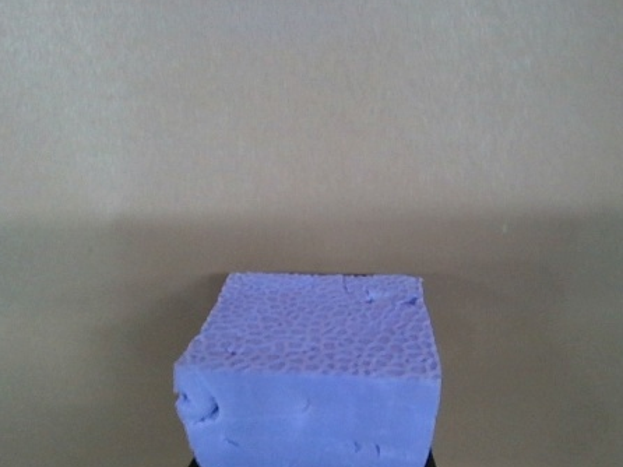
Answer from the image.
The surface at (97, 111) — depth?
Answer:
173 millimeters
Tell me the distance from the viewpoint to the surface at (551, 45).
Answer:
165 millimeters
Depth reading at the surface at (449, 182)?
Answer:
177 millimeters
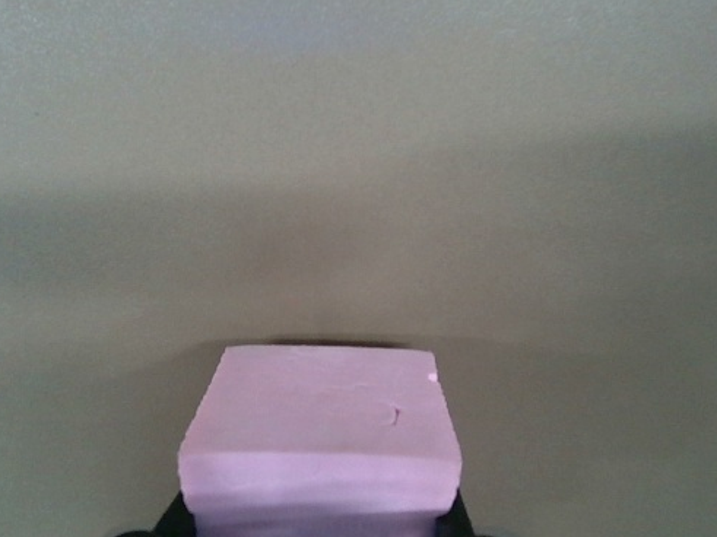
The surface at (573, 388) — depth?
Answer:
195 millimeters
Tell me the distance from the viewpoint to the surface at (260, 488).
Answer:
126 millimeters
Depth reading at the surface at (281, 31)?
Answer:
157 millimeters
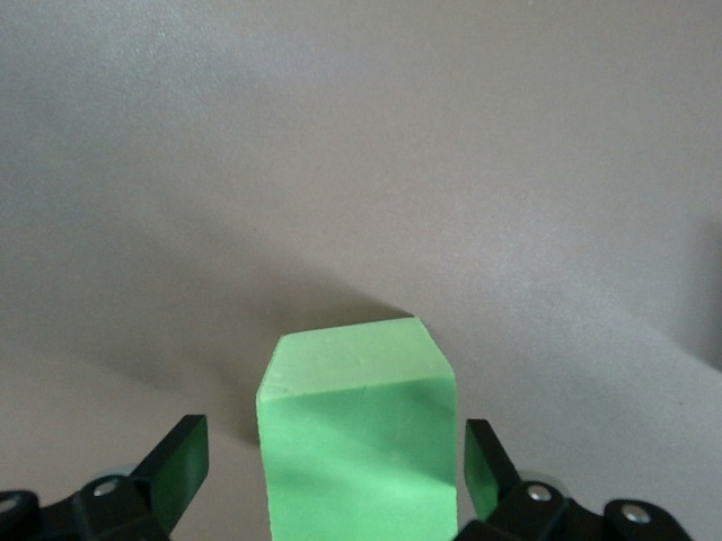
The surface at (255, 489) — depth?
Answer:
193 millimeters
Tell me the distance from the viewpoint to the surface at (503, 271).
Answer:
182 millimeters
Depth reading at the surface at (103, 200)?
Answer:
166 millimeters
